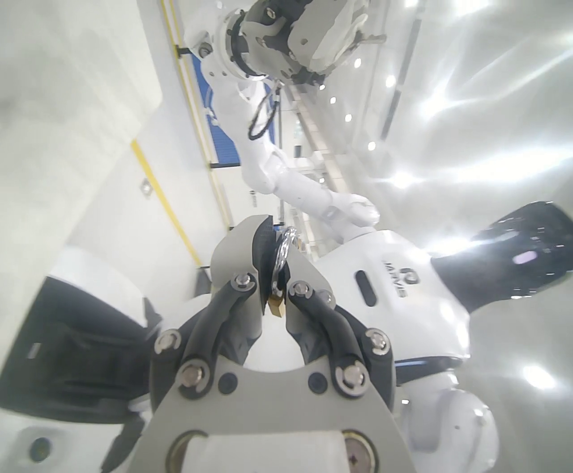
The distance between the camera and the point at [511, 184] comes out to 2069 millimeters.
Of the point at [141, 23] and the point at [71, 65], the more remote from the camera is the point at [141, 23].
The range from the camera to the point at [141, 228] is 1506 millimeters.
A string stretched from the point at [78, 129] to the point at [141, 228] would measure 1425 millimeters.
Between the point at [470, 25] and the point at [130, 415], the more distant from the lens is the point at [470, 25].
